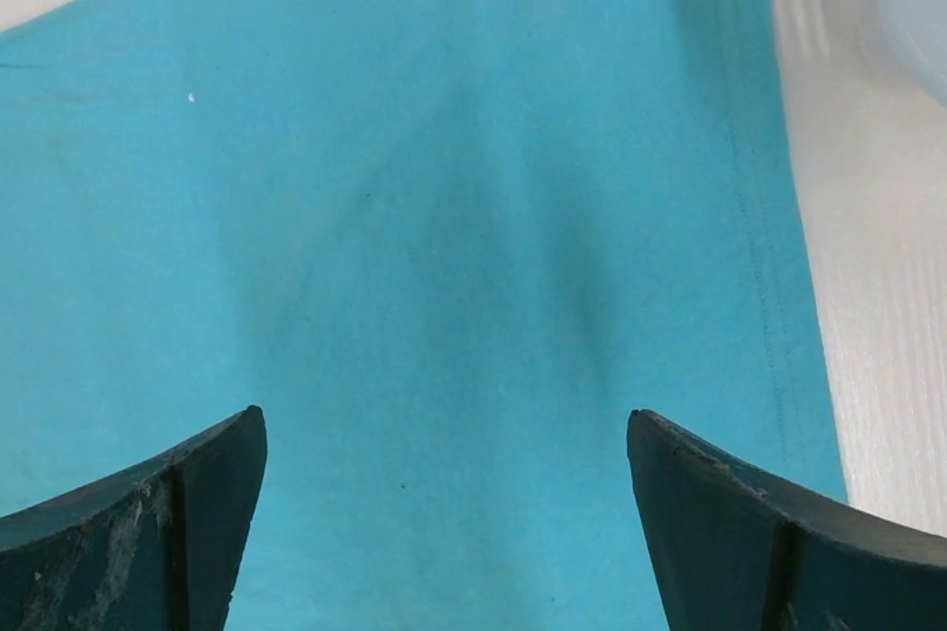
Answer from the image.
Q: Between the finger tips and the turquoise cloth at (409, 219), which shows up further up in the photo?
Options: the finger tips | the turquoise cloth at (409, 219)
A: the turquoise cloth at (409, 219)
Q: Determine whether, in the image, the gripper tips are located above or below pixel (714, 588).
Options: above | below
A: above
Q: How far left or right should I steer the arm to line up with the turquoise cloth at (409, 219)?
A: Left: 17 mm
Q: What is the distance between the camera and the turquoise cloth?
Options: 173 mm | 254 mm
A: 254 mm
